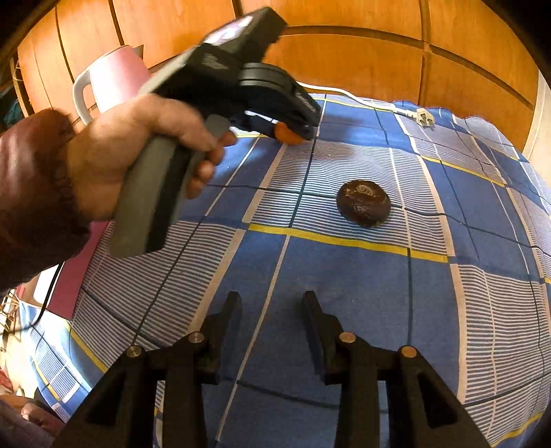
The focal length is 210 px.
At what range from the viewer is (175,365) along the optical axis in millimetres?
56

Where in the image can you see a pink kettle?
[114,82]

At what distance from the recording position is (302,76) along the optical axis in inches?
13.84

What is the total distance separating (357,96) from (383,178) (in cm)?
30.8

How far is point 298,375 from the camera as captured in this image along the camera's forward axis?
96 mm

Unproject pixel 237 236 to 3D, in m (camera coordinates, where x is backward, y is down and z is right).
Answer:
(-0.162, -0.003, -0.026)

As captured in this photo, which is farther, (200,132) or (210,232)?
(210,232)

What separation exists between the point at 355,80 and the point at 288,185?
351 mm

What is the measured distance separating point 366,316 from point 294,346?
4.6 centimetres

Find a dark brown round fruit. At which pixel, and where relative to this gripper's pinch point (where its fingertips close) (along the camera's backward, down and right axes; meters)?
(363,203), offset (-0.012, -0.063, 0.065)

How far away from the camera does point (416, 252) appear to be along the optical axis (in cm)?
13.1

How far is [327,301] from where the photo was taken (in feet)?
0.398

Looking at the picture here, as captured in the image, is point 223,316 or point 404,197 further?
point 404,197

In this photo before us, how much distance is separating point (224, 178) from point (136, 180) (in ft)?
0.428

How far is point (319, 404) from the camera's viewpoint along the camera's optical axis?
83 millimetres

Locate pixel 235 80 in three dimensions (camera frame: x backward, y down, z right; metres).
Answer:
(-0.089, -0.087, -0.019)

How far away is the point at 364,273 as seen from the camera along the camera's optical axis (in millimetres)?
129

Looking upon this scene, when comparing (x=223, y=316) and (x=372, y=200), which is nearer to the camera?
(x=223, y=316)

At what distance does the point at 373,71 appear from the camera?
0.292m
